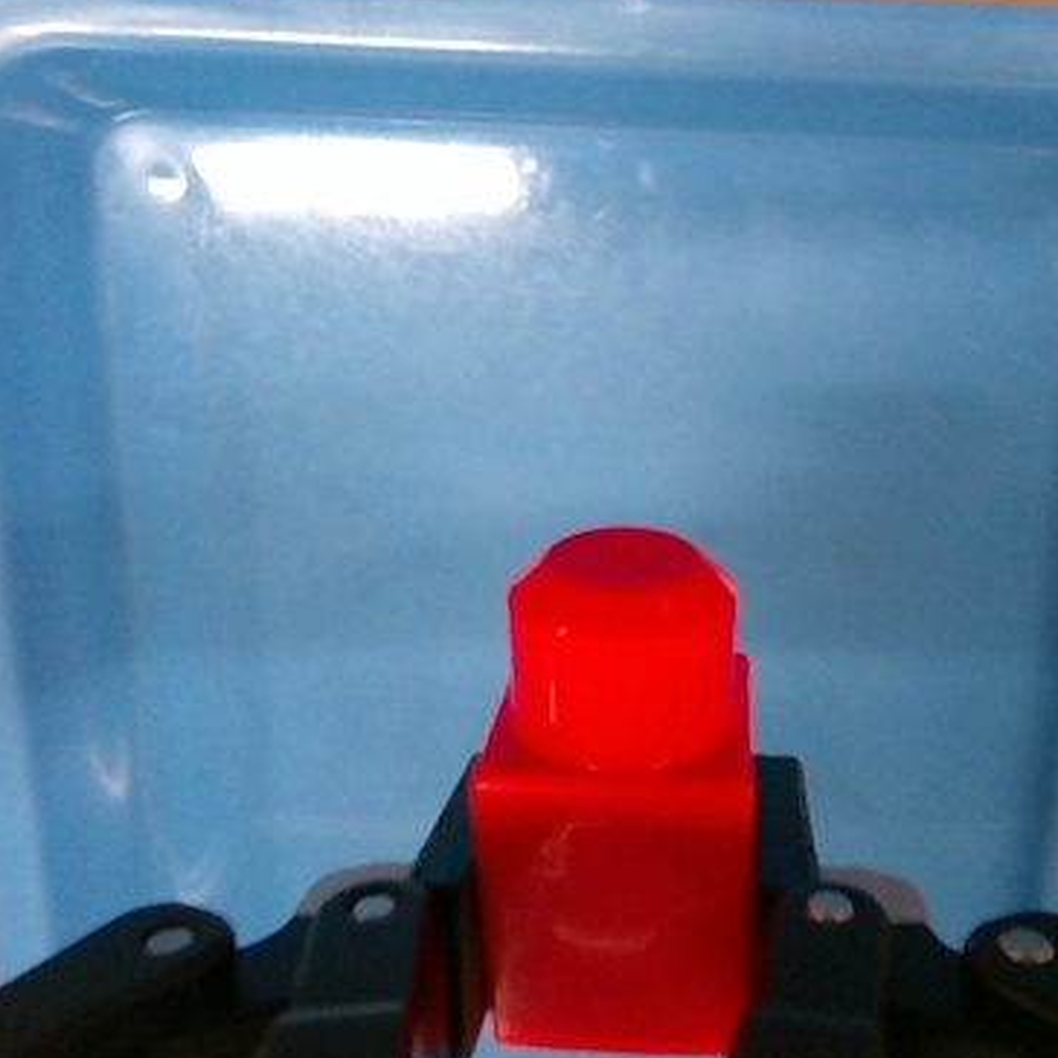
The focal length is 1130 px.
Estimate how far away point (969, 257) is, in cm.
23.5
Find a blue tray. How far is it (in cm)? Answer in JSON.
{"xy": [321, 295], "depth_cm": 23.5}
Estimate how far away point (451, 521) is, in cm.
24.9
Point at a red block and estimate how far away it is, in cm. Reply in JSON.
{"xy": [611, 774], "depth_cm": 12.5}
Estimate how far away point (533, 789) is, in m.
0.124
